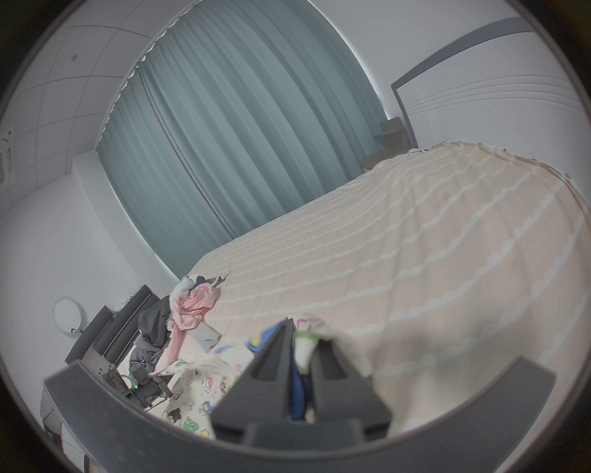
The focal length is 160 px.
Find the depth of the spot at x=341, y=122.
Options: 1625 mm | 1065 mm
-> 1065 mm
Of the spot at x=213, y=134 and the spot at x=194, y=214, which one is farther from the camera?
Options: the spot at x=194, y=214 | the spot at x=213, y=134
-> the spot at x=194, y=214
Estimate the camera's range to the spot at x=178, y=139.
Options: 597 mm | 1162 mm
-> 1162 mm
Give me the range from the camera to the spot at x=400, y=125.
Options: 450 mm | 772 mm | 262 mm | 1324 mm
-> 772 mm
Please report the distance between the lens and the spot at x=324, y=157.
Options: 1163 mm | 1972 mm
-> 1163 mm
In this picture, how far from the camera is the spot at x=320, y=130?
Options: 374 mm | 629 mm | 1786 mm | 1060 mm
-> 1060 mm
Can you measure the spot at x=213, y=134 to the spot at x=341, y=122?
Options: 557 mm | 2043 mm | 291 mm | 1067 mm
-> 1067 mm
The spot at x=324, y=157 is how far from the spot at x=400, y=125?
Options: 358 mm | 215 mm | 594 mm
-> 594 mm
